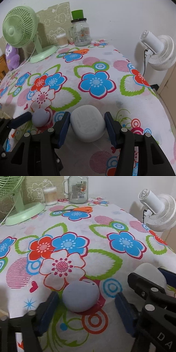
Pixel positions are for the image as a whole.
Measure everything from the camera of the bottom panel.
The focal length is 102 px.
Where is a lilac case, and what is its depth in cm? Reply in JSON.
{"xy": [80, 296], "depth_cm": 11.4}
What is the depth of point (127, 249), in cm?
17.7
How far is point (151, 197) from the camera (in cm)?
36.9
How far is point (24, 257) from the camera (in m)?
0.17
